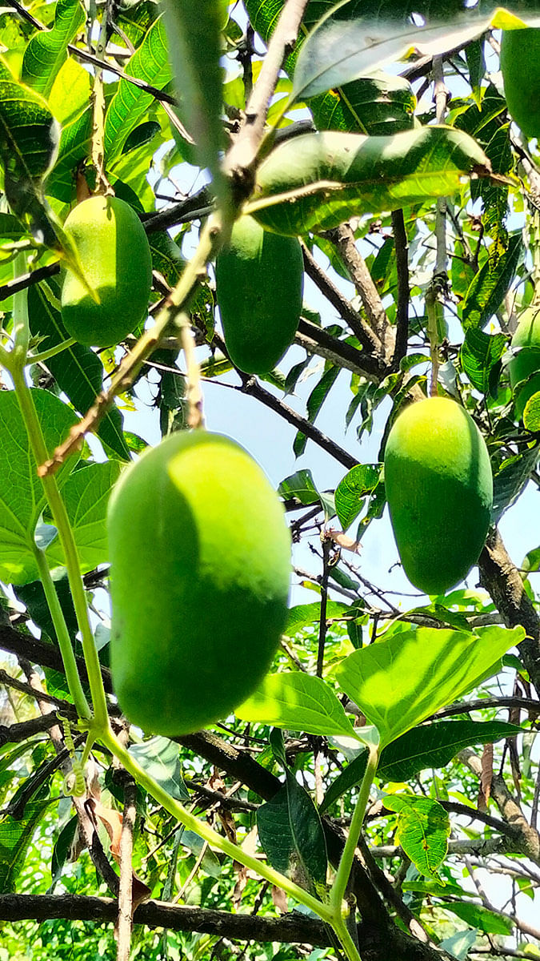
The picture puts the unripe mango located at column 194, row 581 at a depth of 17.3 in.
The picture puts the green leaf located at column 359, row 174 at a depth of 19.0 in.
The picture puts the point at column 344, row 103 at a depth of 26.2 in.
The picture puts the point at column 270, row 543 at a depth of 18.2 in.
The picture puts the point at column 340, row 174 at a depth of 19.0 in.
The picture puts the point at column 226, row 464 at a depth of 18.6 in.
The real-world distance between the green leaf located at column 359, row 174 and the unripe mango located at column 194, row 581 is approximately 6.3 in.
